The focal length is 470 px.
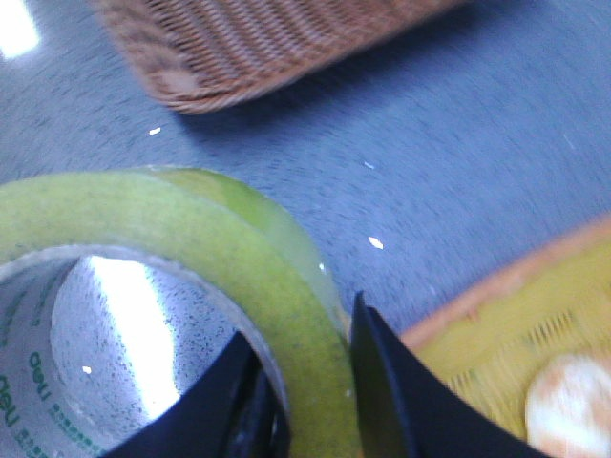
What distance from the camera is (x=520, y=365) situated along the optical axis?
332mm

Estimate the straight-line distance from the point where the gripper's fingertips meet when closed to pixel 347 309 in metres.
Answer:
0.222

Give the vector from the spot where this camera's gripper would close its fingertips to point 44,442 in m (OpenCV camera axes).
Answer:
(-0.069, 0.026, 0.006)

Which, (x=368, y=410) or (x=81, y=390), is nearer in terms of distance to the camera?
(x=368, y=410)

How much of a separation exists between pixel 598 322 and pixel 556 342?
1.49 inches

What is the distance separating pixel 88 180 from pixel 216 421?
0.046 meters

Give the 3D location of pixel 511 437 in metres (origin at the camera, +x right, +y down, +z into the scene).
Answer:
(0.028, 0.030, 0.064)

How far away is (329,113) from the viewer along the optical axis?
379 millimetres

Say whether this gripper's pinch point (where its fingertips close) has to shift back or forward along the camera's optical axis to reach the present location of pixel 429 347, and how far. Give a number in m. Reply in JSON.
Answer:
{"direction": "forward", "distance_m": 0.160}

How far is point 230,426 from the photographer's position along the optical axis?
0.070m

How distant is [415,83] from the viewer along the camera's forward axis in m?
0.396

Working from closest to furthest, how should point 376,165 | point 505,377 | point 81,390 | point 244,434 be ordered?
point 244,434
point 81,390
point 505,377
point 376,165

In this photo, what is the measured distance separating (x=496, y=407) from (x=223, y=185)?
0.941ft

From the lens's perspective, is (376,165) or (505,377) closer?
(505,377)

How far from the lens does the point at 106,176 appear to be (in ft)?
0.273

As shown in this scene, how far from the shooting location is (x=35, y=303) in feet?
0.408

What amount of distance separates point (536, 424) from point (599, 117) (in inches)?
10.49

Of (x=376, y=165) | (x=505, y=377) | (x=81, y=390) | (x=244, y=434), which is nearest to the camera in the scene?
(x=244, y=434)

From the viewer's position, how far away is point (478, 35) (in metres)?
0.417

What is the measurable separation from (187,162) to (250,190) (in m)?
0.230

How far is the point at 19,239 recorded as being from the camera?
0.083 metres

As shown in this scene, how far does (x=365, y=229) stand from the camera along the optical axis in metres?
0.356

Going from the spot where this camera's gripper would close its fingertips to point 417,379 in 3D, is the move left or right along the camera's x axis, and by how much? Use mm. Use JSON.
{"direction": "right", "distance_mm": 17}

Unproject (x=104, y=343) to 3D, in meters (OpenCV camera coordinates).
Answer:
(-0.063, 0.040, 0.151)

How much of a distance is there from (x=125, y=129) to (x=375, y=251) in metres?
0.209

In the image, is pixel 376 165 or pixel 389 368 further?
pixel 376 165

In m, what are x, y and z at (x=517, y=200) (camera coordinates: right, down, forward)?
(0.172, -0.014, 0.378)
